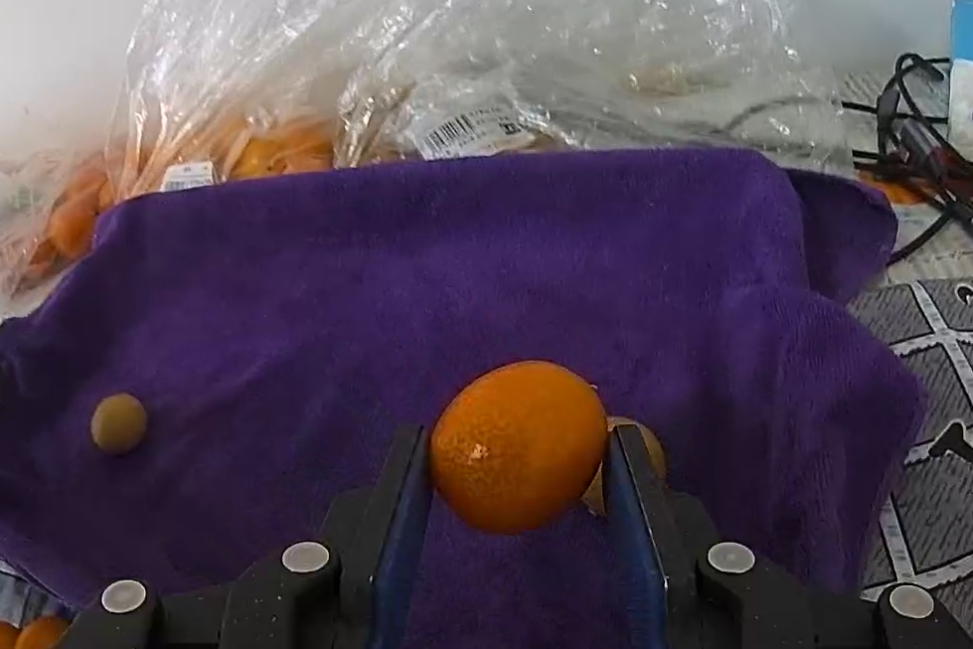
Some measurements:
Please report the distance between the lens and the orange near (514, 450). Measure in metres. 0.10 metres
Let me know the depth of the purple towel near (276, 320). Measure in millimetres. 248 millimetres
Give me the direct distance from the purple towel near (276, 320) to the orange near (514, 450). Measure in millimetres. 178 millimetres
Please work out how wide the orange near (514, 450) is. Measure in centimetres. 3 centimetres
